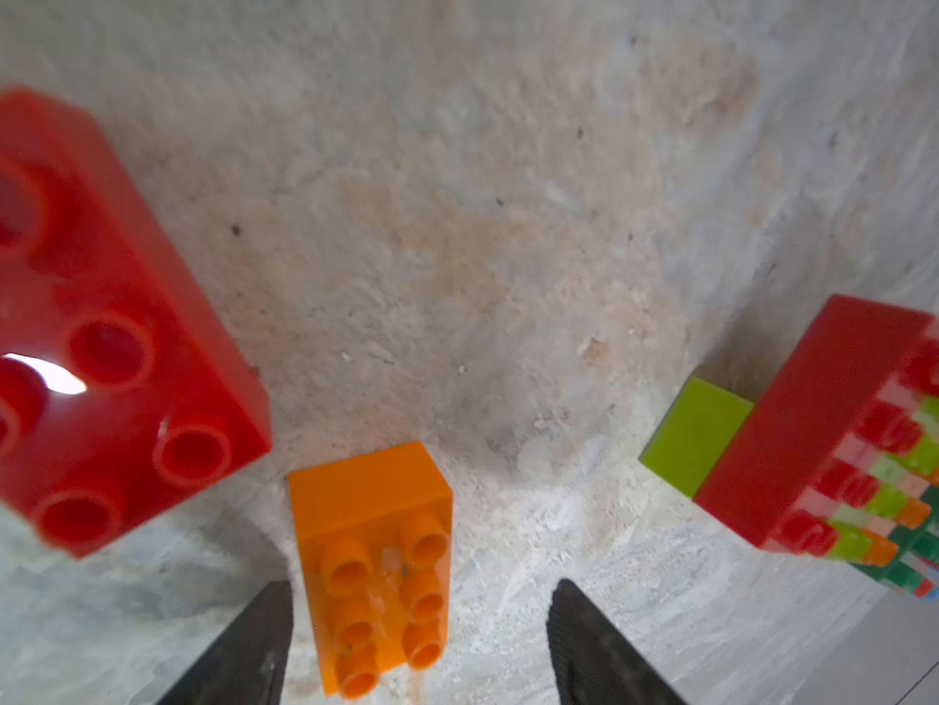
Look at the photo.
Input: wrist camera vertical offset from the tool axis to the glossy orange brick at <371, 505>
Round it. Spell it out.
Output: up three centimetres
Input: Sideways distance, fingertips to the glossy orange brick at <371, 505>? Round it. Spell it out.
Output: left one centimetre
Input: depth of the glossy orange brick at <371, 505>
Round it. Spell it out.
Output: seven centimetres
